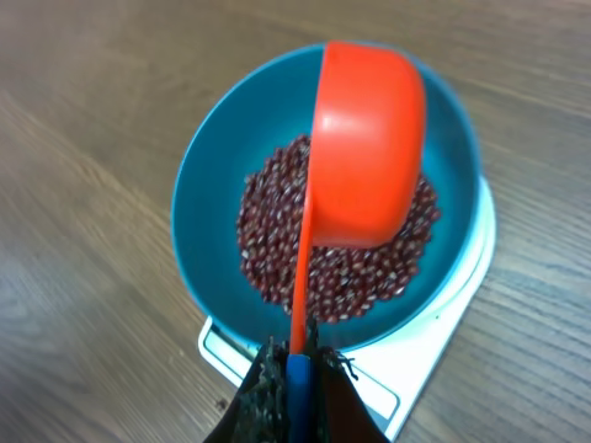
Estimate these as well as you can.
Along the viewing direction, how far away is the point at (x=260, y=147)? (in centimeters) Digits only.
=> 27.1
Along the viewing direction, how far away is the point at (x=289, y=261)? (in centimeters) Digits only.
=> 24.3
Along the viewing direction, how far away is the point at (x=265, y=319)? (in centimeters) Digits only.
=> 22.7
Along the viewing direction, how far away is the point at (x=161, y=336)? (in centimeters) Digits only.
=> 33.5
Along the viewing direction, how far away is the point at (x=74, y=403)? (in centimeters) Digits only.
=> 35.2
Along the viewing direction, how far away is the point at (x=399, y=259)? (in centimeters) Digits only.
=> 22.9
